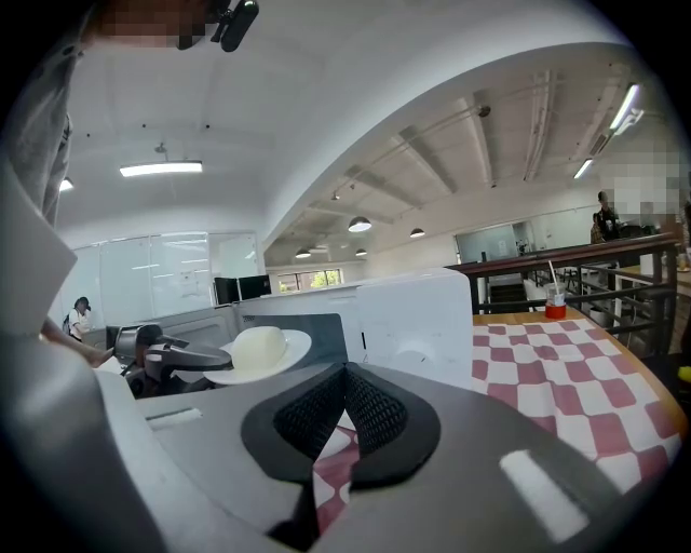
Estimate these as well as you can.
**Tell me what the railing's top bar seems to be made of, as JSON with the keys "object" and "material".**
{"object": "railing top bar", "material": "wood"}

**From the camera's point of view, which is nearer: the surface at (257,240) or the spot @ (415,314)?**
spot @ (415,314)

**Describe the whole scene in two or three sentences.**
A wide-angle view from a gripper shows a bright indoor space with white walls, ceiling lights and hanging lamps. A pale, wide-brimmed hat sits left of centre, and a table with a checkered cloth and a drink is on the right. A few people are visible around the edges of the room.

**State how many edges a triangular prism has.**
Nine edges

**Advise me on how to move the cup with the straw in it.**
Grip it gently around the sides and keep it upright so the drink doesn't spill.

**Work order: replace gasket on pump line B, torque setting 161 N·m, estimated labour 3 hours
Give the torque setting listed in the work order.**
161 N·m

